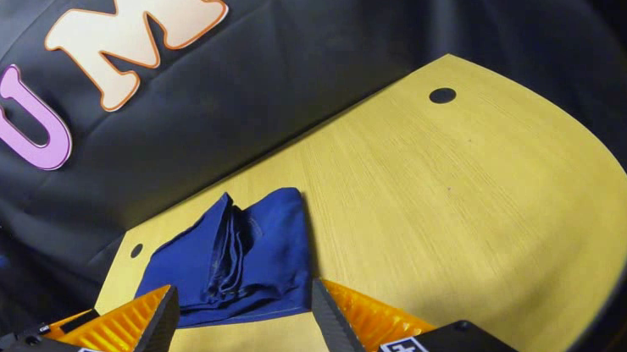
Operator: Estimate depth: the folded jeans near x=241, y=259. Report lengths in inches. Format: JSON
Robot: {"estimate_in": 14.8}
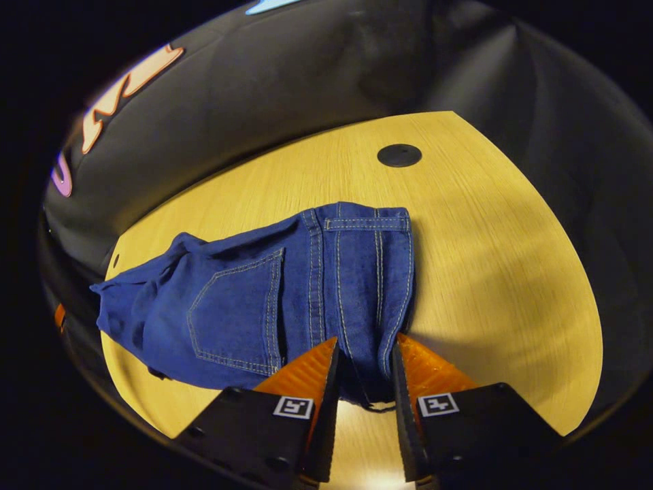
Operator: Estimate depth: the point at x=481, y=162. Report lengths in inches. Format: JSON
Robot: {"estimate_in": 8.2}
